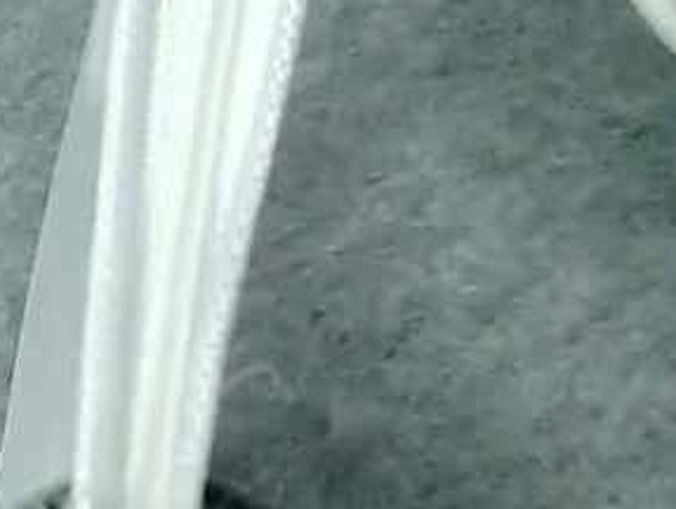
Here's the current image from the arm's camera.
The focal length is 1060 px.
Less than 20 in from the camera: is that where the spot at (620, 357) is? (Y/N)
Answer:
Y.
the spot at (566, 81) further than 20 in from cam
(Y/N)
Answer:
N.
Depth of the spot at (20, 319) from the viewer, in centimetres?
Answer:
The depth is 30.4 cm.
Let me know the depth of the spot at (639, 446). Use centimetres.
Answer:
About 24.4 cm from the camera.
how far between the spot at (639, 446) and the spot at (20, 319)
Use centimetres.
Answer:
17.2 cm
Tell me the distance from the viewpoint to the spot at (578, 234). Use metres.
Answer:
Around 0.273 m.
